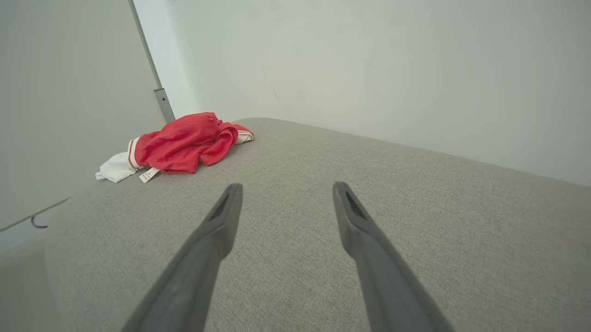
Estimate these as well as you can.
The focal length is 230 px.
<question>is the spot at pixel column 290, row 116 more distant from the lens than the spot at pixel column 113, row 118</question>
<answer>no</answer>
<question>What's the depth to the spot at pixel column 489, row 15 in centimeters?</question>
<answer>The z-distance from the camera to the spot at pixel column 489, row 15 is 35.7 cm.</answer>
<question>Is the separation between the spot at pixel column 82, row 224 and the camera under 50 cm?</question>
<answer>yes</answer>
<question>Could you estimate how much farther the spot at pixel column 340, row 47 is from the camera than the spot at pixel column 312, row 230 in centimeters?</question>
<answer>The depth gap between the spot at pixel column 312, row 230 and the farther spot at pixel column 340, row 47 is 31.1 cm.</answer>
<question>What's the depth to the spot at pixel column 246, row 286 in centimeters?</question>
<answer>Along the camera's viewing axis, the spot at pixel column 246, row 286 is 19.4 cm out.</answer>
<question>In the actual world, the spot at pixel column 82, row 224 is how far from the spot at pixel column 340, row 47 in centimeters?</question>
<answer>The segment joining the spot at pixel column 82, row 224 and the spot at pixel column 340, row 47 has a length of 61.4 cm.</answer>
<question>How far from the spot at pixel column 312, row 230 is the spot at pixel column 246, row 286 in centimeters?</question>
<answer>The distance from the spot at pixel column 246, row 286 to the spot at pixel column 312, row 230 is 8.1 cm.</answer>
